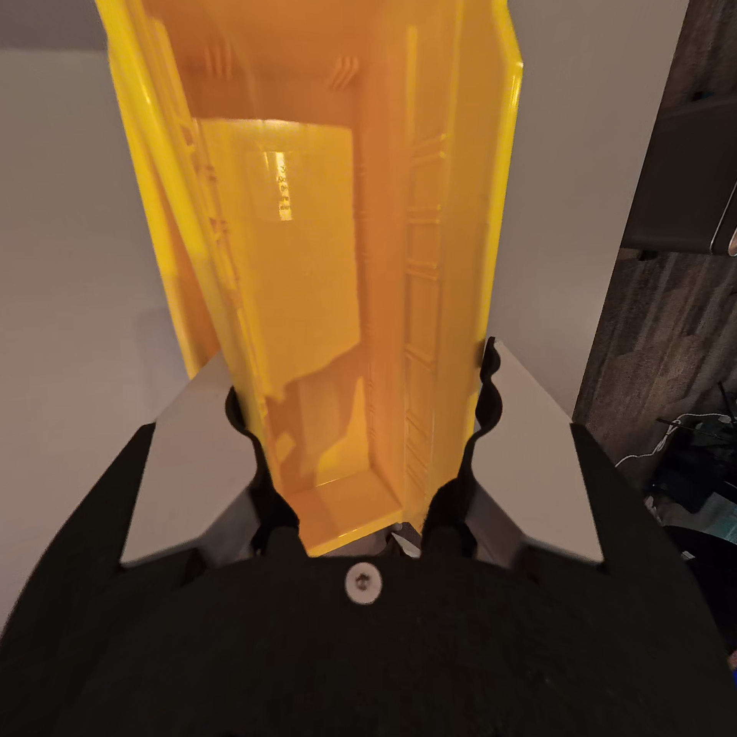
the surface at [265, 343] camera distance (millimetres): 208
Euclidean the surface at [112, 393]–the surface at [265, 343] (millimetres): 148
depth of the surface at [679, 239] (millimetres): 1007
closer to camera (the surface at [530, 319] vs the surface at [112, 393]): surface at [112, 393]
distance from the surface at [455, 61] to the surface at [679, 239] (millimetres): 1354
